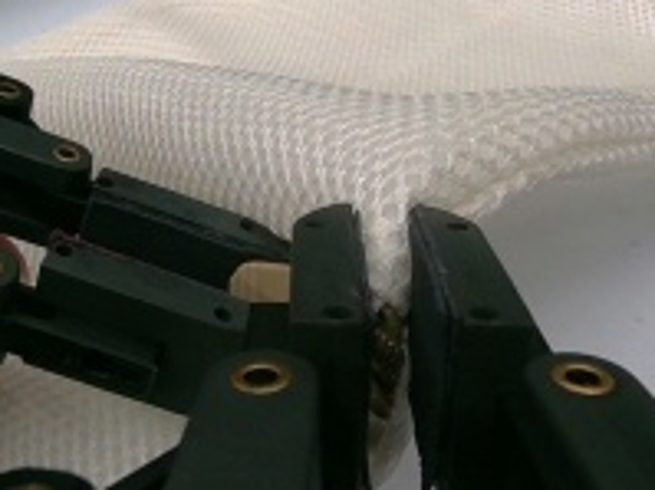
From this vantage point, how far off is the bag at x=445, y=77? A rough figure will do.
~0.30 m

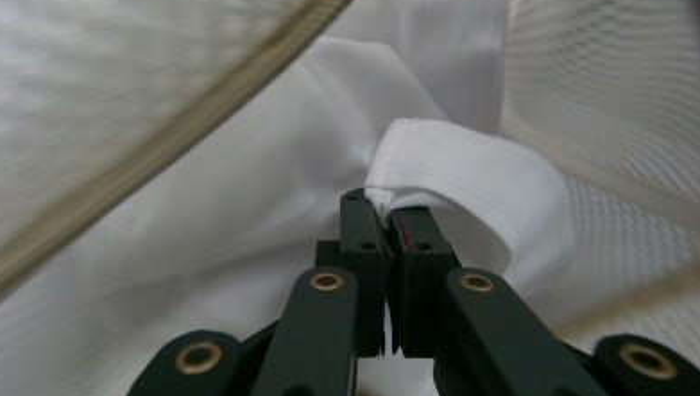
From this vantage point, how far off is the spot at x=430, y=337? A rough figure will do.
~0.08 m

